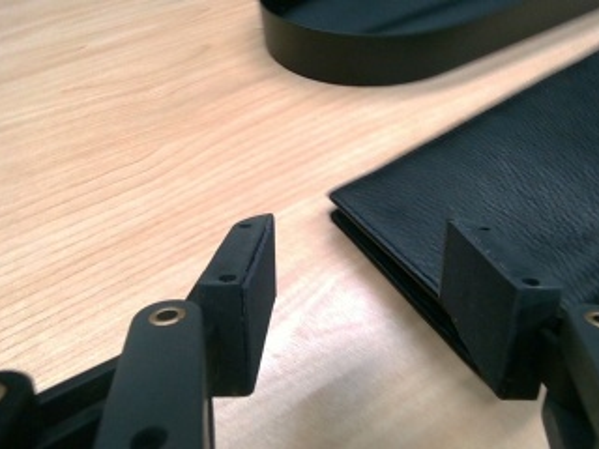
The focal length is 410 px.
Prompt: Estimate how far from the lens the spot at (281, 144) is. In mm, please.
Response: 208

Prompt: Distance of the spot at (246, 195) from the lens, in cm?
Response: 18.6

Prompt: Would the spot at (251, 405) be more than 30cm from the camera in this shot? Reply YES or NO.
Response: NO

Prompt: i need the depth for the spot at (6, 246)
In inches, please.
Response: 7.0

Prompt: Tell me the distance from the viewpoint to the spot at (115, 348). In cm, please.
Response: 14.2

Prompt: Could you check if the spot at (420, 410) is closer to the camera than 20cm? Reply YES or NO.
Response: YES

